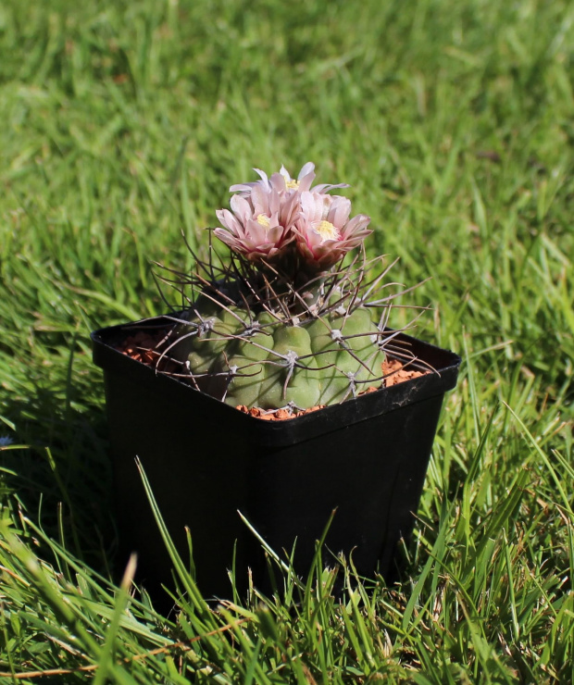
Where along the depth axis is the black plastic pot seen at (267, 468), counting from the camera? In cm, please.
about 34.8 centimeters

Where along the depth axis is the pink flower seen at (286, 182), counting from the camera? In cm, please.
about 36.8 centimeters

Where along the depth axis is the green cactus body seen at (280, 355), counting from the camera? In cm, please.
about 35.3 centimeters

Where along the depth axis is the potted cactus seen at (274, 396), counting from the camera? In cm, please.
about 35.5 centimeters

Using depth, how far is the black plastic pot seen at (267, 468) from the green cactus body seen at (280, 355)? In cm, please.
about 3.1 centimeters

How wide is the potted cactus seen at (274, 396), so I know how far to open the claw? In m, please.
about 0.099 meters

